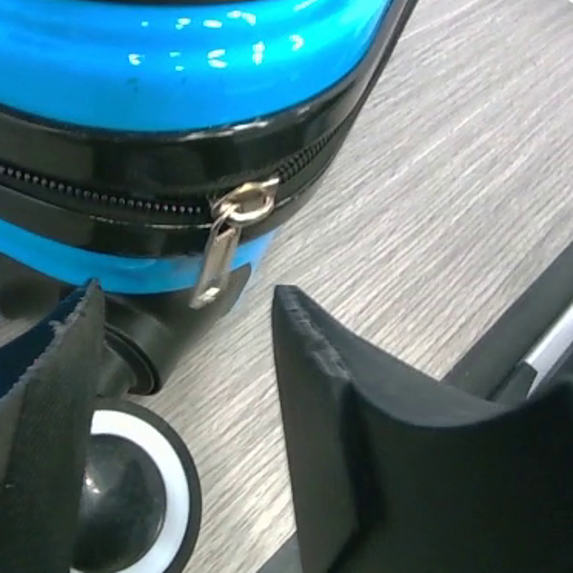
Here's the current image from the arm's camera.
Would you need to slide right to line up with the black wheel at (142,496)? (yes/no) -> No
